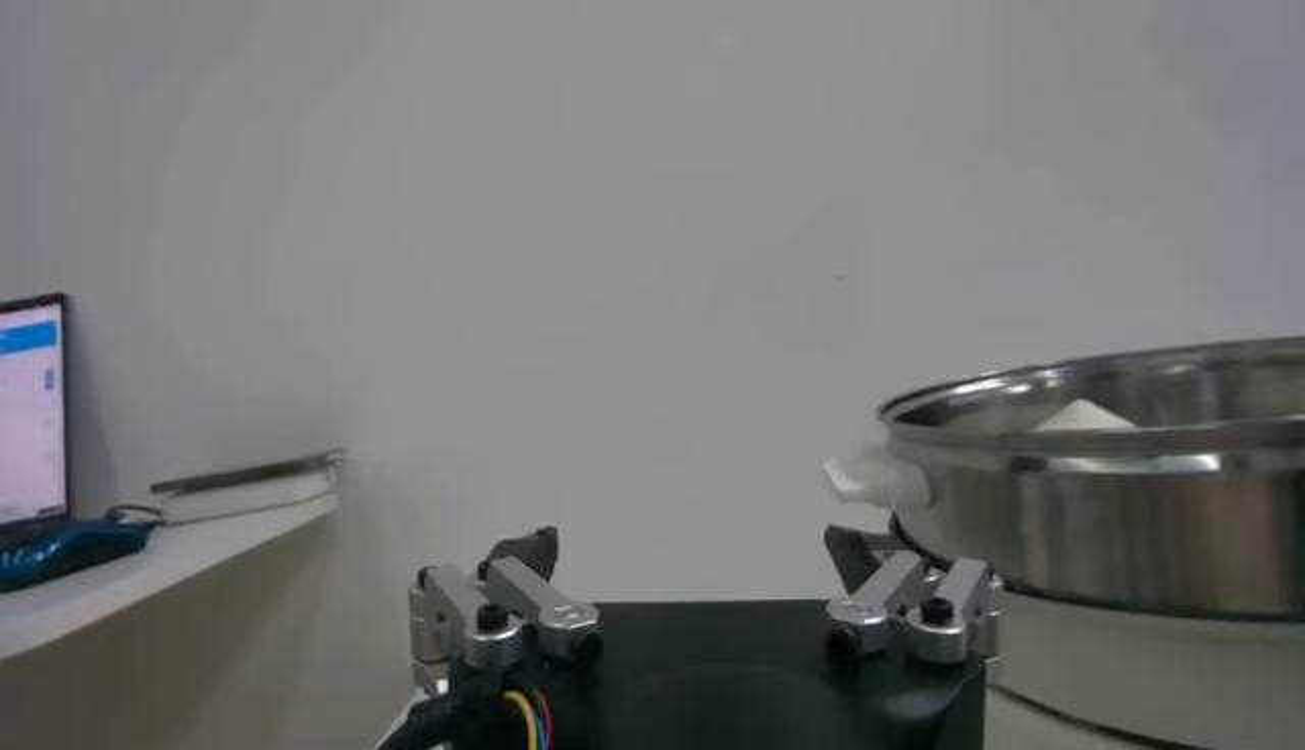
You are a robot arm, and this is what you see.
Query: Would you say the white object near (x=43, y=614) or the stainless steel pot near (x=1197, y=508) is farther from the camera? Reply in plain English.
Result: Looks like the white object.
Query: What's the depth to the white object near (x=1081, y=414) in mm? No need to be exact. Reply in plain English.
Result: I'd say 405 mm.
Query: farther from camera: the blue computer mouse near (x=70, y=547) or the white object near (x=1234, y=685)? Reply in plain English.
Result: The farther one is the blue computer mouse.
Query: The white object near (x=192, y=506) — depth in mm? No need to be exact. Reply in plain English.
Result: 592 mm from the camera.
